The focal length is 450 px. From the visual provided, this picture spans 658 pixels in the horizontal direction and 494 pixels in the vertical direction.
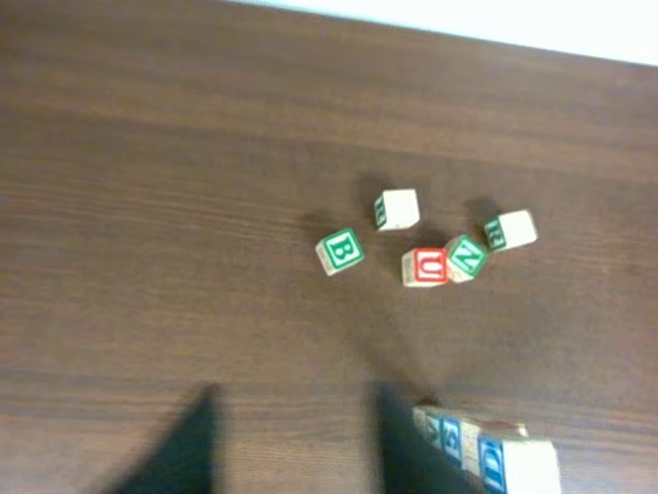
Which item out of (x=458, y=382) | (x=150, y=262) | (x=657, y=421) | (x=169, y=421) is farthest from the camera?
(x=657, y=421)

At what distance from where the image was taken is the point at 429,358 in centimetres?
41.4

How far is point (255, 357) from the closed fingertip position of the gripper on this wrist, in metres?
0.30

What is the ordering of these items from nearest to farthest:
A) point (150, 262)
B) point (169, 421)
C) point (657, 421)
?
point (169, 421)
point (150, 262)
point (657, 421)

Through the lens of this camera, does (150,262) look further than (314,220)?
No

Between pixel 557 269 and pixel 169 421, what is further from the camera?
pixel 557 269

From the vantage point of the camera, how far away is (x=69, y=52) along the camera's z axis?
1.352 feet

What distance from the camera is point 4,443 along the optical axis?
13.12 inches

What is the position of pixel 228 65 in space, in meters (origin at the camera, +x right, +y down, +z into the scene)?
(-0.101, -0.182, 0.440)

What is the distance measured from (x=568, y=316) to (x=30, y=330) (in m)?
0.49

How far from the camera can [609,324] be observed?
456 millimetres

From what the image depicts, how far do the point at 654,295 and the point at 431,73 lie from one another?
0.32 metres

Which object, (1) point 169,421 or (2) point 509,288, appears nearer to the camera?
(1) point 169,421

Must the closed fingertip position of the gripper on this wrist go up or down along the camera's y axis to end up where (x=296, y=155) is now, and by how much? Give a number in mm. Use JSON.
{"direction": "up", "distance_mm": 122}

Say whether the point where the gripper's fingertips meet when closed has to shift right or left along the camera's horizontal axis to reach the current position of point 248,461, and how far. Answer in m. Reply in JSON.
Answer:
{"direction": "left", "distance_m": 0.060}

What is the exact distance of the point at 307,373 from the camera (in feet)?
1.28

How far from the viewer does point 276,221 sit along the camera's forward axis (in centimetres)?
41.5

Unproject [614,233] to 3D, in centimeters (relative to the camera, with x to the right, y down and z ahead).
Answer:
(29.7, -1.3, 48.0)

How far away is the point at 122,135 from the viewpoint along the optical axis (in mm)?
405

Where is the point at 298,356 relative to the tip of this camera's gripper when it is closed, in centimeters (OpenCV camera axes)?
(-2.0, 6.2, 29.7)

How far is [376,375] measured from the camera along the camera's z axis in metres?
0.40

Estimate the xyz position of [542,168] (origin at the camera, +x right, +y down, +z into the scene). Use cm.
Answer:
(22.3, -8.3, 48.1)

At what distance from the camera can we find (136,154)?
0.40m

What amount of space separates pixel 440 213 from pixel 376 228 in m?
0.07

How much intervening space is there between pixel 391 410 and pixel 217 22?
1.538ft

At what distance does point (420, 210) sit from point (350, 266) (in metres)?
0.09

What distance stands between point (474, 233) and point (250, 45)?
0.29 meters
